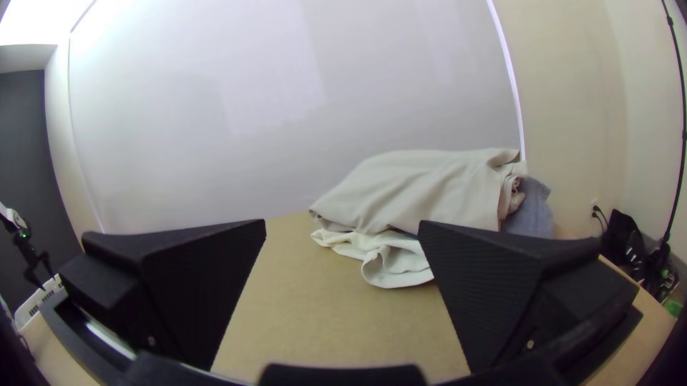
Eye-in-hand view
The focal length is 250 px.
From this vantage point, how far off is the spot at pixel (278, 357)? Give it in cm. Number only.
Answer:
18.4
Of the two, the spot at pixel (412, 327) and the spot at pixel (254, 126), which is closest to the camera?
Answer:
spot at pixel (412, 327)
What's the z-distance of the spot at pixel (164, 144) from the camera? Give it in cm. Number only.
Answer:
66.8
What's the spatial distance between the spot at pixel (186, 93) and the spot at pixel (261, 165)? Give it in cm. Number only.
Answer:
34.4
